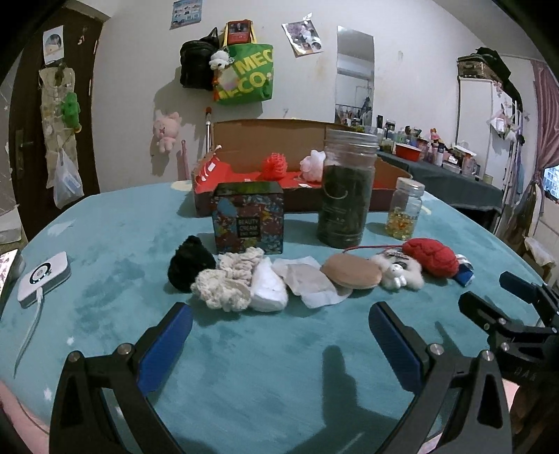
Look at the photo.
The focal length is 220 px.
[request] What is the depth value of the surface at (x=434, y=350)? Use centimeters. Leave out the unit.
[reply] 5.9
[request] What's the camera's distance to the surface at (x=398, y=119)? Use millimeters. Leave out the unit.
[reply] 1247
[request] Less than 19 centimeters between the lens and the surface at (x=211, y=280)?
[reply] yes
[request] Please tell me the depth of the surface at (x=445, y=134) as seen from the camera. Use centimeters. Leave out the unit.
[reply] 131.9
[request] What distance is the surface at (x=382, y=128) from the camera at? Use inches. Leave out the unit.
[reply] 48.8
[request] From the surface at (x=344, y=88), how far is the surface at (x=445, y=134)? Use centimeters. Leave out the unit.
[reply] 108.8
